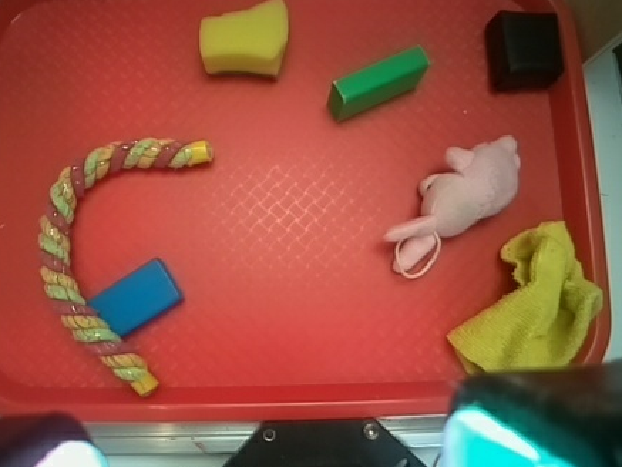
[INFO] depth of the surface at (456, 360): 11.7in
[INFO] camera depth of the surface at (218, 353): 11.3in
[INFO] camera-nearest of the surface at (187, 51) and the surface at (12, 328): The surface at (12, 328)
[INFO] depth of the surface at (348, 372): 11.5in
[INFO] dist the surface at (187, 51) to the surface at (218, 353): 8.0in
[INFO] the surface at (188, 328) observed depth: 11.4in
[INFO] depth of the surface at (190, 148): 11.8in
